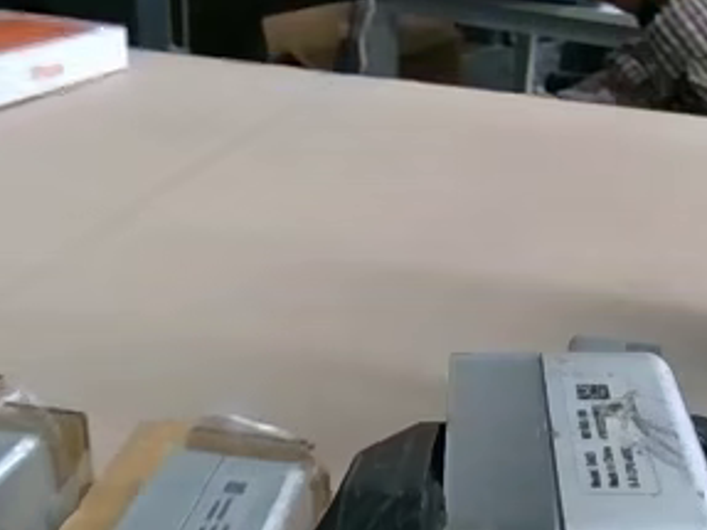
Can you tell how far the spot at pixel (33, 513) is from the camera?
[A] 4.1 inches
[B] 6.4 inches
B
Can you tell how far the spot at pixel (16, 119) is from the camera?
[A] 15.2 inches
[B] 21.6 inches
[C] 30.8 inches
B
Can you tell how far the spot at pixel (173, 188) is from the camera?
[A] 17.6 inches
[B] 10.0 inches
A
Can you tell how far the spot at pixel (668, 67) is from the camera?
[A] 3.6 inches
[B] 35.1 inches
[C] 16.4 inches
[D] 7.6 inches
B
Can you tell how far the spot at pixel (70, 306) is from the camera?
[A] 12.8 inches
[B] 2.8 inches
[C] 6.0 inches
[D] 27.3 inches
A
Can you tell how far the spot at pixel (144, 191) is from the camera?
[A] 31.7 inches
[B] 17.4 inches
B
